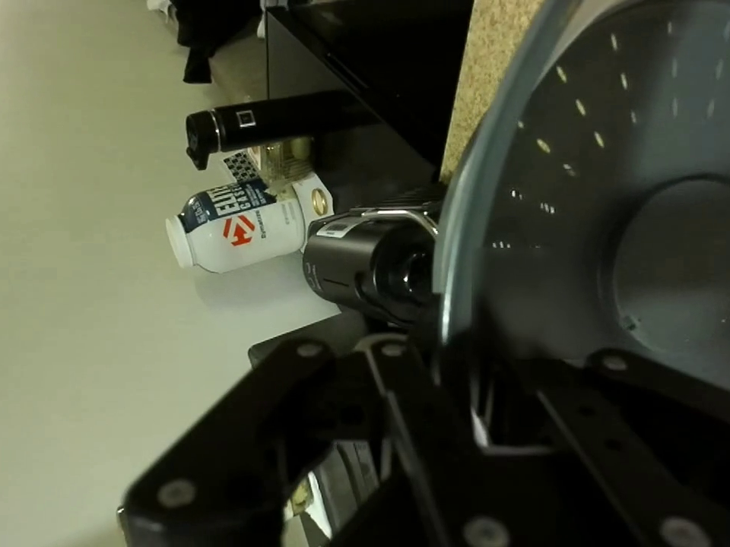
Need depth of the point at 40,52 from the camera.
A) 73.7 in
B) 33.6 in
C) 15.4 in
A
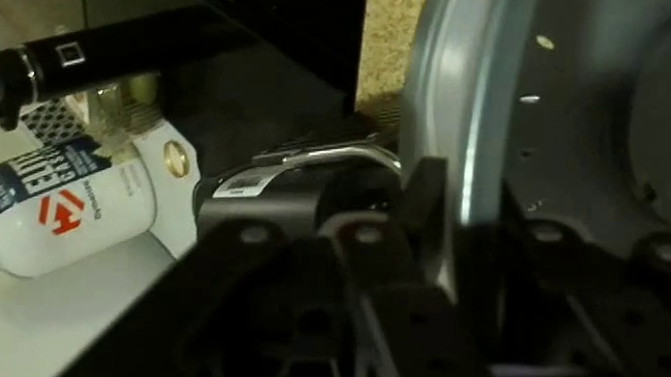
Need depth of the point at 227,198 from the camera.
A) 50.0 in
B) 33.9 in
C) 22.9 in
C
